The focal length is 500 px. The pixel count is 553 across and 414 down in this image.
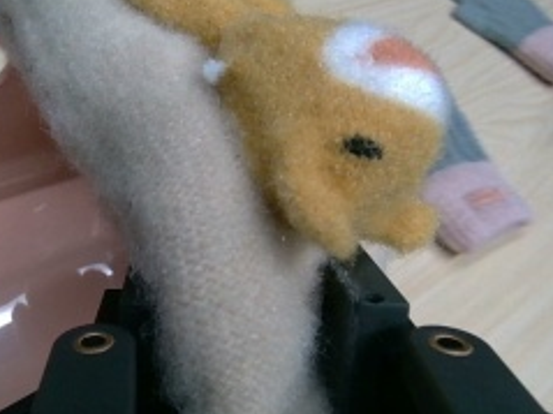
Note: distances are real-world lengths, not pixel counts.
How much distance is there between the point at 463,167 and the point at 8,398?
30.5 cm

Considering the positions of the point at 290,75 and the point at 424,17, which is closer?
the point at 290,75

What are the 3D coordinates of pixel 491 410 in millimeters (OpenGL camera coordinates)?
(25, -24, -62)

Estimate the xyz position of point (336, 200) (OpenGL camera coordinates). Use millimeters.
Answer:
(8, 1, -74)

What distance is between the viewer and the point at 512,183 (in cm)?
40.0

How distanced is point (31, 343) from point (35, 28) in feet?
0.53

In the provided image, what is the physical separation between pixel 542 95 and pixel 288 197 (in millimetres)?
482

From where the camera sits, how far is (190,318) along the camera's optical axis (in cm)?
7.5

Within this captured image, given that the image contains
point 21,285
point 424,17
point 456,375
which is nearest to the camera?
point 456,375

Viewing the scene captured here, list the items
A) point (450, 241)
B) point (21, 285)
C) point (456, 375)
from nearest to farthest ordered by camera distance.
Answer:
point (456, 375)
point (21, 285)
point (450, 241)

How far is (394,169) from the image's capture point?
7.4cm

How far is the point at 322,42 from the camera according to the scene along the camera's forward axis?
2.99 inches

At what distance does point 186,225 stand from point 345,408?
39 millimetres

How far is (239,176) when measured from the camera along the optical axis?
0.08 m

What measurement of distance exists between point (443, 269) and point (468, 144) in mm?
107

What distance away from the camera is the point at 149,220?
76mm

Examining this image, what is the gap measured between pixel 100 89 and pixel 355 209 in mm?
44

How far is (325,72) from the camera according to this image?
74mm

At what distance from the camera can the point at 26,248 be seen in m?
0.22

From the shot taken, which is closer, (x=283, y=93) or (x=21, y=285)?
(x=283, y=93)

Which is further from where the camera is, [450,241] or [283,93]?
[450,241]

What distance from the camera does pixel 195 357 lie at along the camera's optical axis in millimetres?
74

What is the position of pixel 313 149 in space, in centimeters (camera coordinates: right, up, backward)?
(0.5, 0.8, -7.4)
